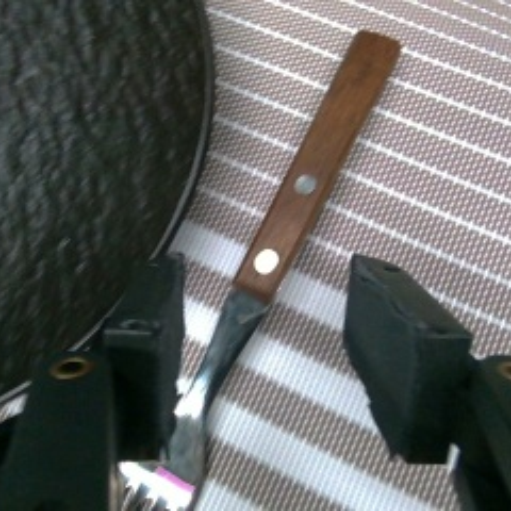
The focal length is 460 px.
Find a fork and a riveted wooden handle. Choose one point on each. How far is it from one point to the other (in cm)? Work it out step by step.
Fork: at (162, 484), depth: about 13.6 cm
Riveted wooden handle: at (369, 58), depth: about 15.0 cm
Gap in the image plane: about 14.8 cm
Depth gap = 15.0 - 13.6 = 1.4 cm
Total distance = sqrt(gap in the image plane^2 + depth gap^2) = sqrt(14.8^2 + 1.4^2) = 14.9 cm
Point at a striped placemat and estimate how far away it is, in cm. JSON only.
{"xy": [505, 190], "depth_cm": 14.7}
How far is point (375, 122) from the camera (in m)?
0.156
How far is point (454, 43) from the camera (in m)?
0.160
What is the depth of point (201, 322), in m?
0.146
